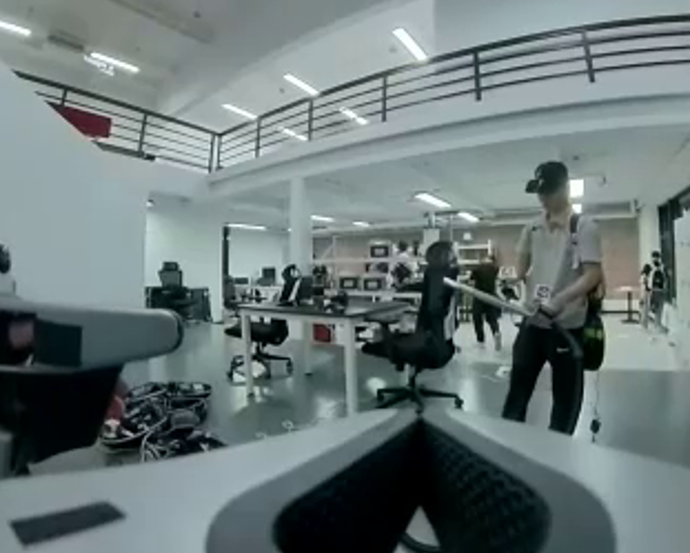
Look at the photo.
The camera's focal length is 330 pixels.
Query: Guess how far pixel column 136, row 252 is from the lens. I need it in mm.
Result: 4084 mm
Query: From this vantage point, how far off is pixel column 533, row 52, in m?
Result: 2.886 m
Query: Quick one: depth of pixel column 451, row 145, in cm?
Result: 341.6 cm
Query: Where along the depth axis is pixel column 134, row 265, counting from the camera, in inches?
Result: 160.6 in
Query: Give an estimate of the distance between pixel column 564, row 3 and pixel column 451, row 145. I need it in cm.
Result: 236.0 cm
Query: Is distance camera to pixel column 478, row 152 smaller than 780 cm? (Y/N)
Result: Y
